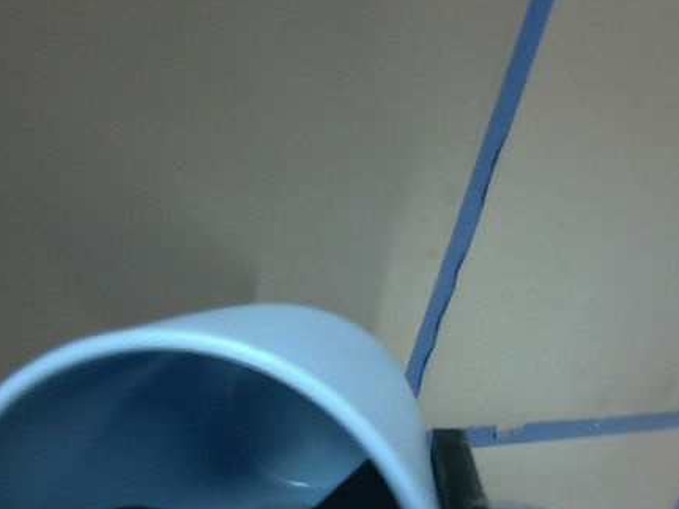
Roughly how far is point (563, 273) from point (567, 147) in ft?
0.168

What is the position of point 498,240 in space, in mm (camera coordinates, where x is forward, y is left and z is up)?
(256, -55, 5)

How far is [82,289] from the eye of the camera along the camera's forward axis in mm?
184

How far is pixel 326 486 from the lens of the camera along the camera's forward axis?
12.9cm

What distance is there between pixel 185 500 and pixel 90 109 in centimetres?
9.8

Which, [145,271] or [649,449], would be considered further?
[649,449]

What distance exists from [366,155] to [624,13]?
10.8 cm

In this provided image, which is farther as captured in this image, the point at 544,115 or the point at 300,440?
the point at 544,115

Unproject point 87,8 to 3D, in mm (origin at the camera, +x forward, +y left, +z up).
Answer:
(163, 54, 53)

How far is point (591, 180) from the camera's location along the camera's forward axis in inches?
10.65

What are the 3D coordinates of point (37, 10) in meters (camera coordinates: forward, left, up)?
(0.158, 0.063, 0.050)

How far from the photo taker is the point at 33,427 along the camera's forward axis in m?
0.142

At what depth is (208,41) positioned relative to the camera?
179mm

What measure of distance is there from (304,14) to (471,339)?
133 millimetres

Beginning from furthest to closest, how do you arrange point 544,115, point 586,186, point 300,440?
point 586,186
point 544,115
point 300,440

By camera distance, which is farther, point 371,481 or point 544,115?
point 544,115

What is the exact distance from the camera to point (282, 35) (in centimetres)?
18.8

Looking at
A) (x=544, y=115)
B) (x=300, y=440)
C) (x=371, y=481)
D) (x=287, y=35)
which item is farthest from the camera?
(x=544, y=115)

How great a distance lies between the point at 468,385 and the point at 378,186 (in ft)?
0.317

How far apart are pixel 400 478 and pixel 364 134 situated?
0.116 metres

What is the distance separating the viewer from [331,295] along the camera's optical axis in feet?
0.741

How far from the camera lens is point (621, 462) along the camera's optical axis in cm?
36.1

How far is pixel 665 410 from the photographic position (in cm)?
36.6
